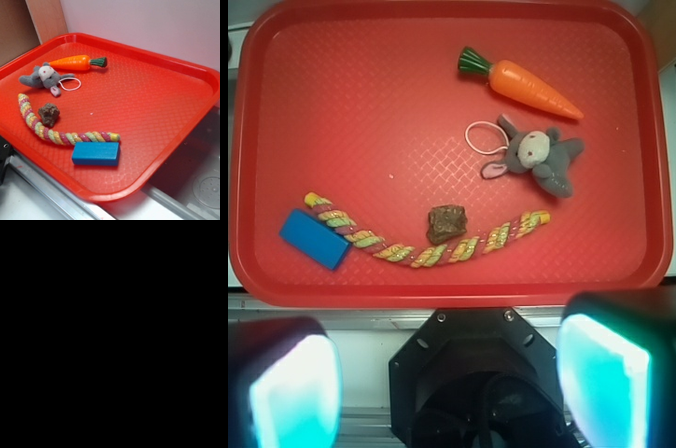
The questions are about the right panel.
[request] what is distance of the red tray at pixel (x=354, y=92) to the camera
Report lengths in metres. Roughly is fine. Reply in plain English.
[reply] Roughly 0.29 meters from the viewpoint.
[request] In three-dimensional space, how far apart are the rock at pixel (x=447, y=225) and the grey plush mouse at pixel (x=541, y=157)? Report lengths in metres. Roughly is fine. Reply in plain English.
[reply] It's about 0.10 meters.
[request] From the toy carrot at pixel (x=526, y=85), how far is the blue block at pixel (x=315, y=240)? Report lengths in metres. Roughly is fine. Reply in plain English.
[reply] About 0.24 meters apart.
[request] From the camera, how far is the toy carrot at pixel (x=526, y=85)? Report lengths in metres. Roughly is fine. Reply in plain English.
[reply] The camera is 0.28 meters from the toy carrot at pixel (x=526, y=85).
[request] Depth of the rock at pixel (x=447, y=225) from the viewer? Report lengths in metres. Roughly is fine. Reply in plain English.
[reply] The camera is 0.27 meters from the rock at pixel (x=447, y=225).
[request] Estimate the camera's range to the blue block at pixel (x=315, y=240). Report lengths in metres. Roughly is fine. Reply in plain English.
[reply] Maybe 0.27 meters.
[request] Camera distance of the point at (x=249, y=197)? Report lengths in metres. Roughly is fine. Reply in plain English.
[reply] It's about 0.28 meters away.
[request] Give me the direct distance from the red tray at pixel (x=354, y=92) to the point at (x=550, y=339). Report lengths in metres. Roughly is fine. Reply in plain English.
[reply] About 0.30 meters.
